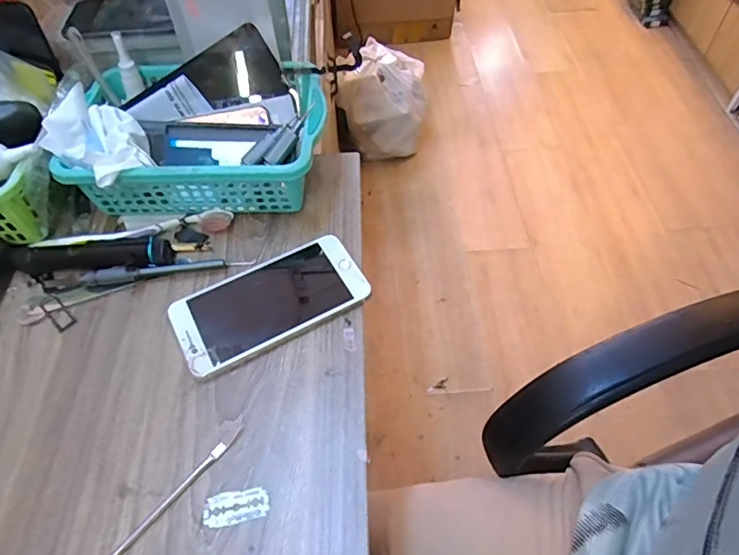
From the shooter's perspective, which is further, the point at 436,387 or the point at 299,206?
the point at 436,387

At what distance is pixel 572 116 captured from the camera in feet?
5.619

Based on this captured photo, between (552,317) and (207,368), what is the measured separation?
1.038m

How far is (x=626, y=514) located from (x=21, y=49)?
710mm

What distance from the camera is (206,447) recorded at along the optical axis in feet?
1.166

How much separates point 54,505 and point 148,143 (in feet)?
0.976

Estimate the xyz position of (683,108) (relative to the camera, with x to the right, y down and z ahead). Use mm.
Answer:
(1026, -552, 1658)

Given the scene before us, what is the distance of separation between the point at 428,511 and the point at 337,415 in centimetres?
17.2

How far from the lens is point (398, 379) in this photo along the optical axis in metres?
1.165

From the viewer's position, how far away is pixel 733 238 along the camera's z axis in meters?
1.360

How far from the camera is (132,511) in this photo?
0.333 meters

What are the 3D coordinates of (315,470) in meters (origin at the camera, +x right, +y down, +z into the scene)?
(-0.037, 0.131, 0.344)

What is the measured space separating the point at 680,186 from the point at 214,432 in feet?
5.091

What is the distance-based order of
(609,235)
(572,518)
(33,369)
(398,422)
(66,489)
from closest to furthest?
(66,489) → (33,369) → (572,518) → (398,422) → (609,235)

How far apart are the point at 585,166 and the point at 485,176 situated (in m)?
0.314

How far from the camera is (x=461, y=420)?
1106 millimetres

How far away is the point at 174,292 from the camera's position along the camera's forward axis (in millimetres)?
432

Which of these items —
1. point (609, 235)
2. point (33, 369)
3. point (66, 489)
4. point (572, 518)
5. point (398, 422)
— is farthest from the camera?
point (609, 235)

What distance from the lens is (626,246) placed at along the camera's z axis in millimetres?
1368

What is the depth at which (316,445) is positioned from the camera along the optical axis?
355mm

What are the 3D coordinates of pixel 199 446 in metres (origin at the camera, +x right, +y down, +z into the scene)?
(-0.120, 0.119, 0.356)

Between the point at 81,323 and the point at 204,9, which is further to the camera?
the point at 204,9

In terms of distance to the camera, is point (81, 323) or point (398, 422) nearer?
point (81, 323)
